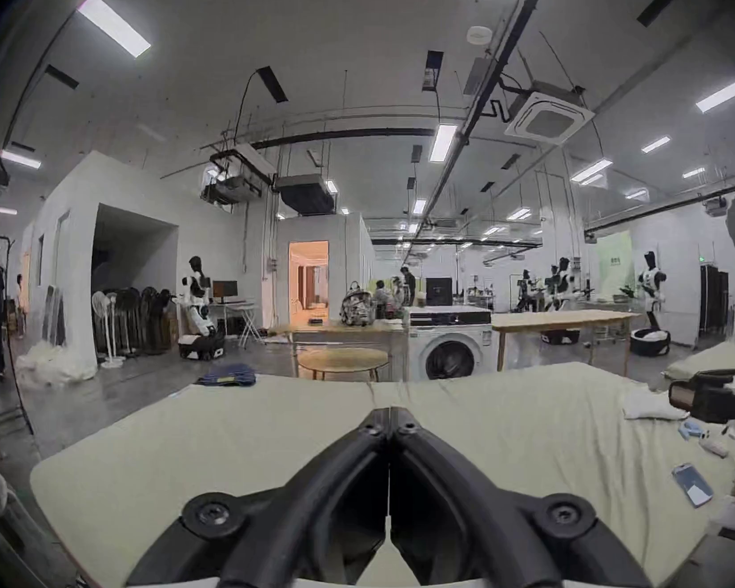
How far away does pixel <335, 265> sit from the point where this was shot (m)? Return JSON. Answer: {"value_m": 6.69}
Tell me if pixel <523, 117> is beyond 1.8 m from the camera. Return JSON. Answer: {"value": true}
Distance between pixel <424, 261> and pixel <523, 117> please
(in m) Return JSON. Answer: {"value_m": 6.03}
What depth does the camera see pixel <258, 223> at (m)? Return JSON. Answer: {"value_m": 6.09}
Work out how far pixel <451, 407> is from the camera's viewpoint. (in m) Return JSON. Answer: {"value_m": 0.81}
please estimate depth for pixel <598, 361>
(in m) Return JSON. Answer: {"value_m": 2.39}
